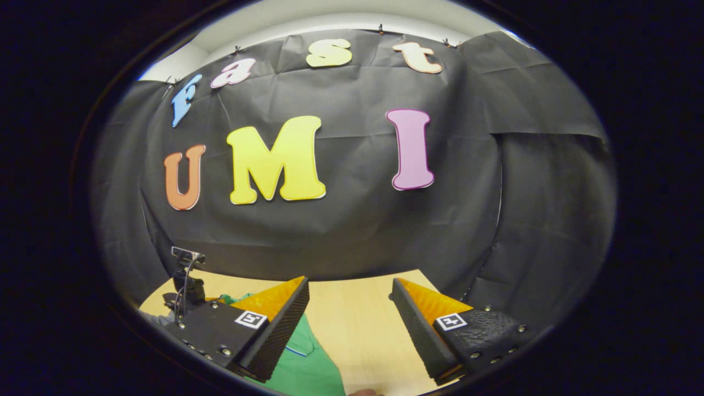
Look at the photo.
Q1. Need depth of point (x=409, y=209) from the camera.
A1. Approximately 581 mm.

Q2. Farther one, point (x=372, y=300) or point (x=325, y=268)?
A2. Point (x=325, y=268), I'd say.

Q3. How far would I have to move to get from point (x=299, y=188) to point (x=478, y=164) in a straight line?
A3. About 699 mm.

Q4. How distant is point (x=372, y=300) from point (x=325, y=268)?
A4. About 212 mm, straight-line.

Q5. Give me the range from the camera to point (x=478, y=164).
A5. Looks like 579 mm.

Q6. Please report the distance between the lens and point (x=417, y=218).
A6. I'd estimate 591 mm.

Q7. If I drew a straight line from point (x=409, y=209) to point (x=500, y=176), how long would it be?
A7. That's roughly 498 mm.

